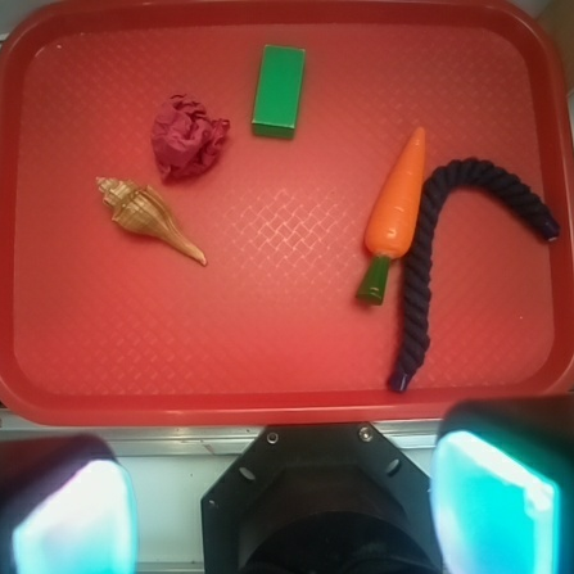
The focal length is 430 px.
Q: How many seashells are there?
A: One
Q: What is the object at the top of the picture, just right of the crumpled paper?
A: It is a green rectangular block.
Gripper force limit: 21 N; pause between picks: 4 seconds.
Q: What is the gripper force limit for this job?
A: 21 N
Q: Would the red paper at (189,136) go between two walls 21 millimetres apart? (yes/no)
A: No
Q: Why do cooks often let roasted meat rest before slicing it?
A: Resting helps the meat keep more of its juices when it is cut.
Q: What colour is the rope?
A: Dark navy blue
